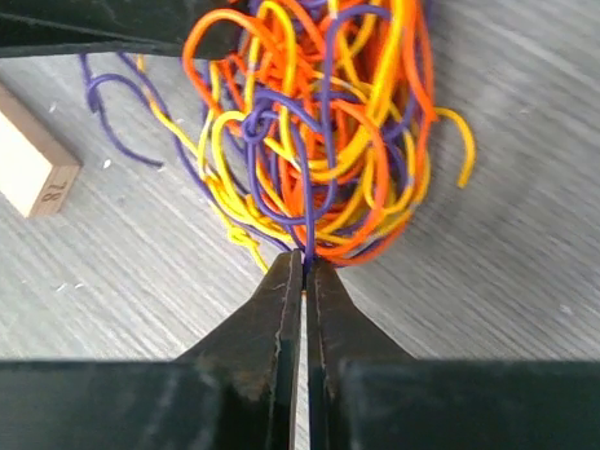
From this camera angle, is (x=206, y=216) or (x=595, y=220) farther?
(x=206, y=216)

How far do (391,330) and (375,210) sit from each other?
0.04 meters

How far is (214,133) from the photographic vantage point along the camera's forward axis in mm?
147

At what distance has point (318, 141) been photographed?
0.443 feet

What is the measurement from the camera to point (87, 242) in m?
0.22

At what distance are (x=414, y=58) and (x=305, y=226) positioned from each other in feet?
0.17

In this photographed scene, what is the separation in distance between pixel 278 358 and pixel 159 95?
135 mm

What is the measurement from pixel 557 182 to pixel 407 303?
0.174 feet

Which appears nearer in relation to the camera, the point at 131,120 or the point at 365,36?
the point at 365,36

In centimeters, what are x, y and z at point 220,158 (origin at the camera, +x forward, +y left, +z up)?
(14.7, 2.1, 1.8)

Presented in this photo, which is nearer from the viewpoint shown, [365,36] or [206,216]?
[365,36]

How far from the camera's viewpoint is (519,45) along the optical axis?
0.14m

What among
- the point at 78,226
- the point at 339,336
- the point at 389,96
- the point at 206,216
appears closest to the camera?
the point at 339,336

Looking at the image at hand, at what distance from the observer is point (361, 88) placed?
0.14m

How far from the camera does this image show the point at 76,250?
219mm

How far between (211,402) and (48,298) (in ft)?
0.70

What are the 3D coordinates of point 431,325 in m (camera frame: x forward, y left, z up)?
(0.161, -0.038, -0.029)

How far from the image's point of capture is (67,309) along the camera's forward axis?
224mm

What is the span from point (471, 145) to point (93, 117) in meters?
0.14

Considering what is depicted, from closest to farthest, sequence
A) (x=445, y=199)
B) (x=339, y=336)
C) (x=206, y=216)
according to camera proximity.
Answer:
(x=339, y=336)
(x=445, y=199)
(x=206, y=216)

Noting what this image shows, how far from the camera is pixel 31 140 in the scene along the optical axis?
0.680 ft

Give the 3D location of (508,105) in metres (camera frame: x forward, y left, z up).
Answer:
(0.145, -0.055, 0.032)

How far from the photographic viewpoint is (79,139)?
0.21 meters
